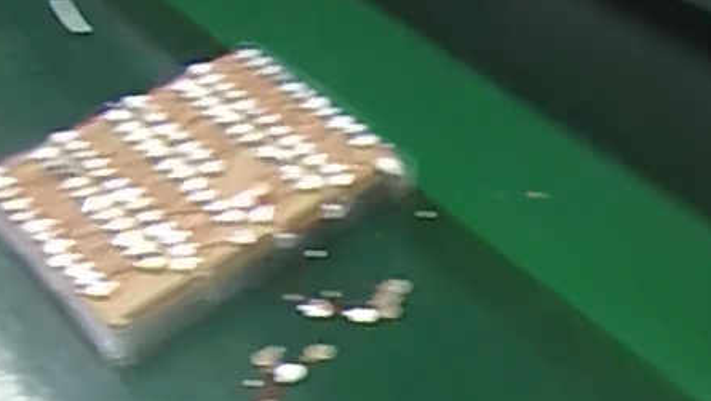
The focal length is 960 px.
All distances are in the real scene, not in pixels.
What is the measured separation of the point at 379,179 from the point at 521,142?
15.54 inches

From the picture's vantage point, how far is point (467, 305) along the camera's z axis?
541 millimetres

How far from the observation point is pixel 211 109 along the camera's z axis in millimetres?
627

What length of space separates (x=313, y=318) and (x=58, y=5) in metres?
0.402

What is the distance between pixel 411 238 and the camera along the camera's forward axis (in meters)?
0.567

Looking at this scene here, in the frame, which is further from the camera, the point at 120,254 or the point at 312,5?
the point at 312,5

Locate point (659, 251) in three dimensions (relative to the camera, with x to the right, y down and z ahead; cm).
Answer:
(23.9, 4.0, 74.7)

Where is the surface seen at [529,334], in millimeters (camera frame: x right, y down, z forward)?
(98, 76, 536)

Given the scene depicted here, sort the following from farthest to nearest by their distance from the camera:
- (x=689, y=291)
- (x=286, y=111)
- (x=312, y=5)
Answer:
(x=312, y=5)
(x=689, y=291)
(x=286, y=111)

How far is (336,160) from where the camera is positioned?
23.12 inches

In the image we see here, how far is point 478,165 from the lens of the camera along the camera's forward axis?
0.953 m

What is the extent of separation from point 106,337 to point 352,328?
0.434ft

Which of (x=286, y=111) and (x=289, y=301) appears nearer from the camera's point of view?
(x=289, y=301)

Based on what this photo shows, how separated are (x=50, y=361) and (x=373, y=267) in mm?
183

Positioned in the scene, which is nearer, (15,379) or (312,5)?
(15,379)

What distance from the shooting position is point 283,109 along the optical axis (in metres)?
0.630

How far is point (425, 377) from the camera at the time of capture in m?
0.524

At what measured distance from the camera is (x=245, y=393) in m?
0.498

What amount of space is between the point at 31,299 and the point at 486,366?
0.253 meters

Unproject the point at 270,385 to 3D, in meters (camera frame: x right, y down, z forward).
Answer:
(-0.045, 0.098, 0.505)

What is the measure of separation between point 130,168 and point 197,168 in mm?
40

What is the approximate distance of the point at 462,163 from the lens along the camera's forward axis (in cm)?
95.6

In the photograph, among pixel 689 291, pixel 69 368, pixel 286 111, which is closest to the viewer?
pixel 69 368
